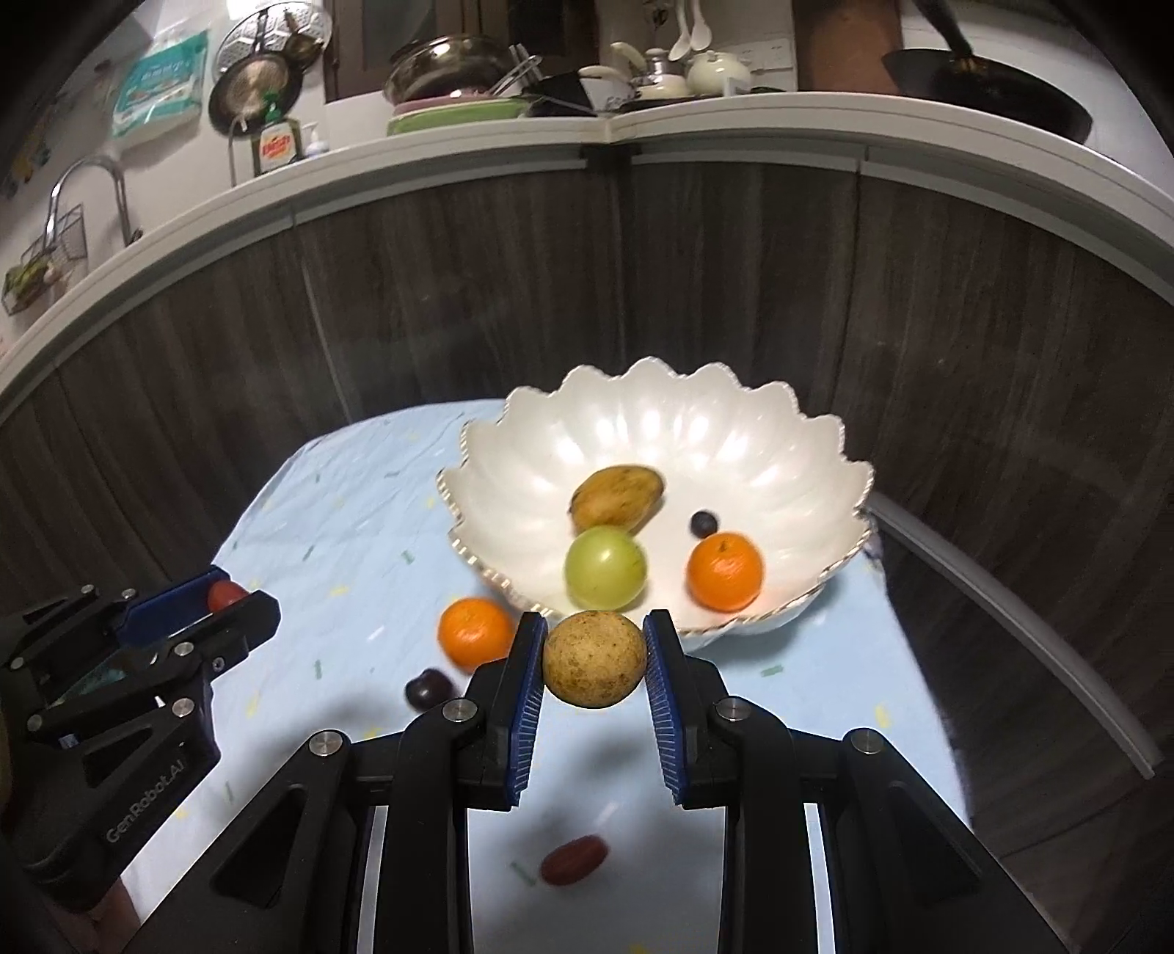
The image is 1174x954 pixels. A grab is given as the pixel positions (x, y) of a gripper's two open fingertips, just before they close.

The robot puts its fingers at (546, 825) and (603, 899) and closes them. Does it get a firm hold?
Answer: Yes

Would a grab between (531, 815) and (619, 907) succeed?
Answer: Yes

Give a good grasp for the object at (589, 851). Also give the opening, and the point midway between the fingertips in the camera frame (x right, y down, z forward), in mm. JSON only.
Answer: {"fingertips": [[549, 830], [602, 893]], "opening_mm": 41, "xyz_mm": [-8, 161, 158]}

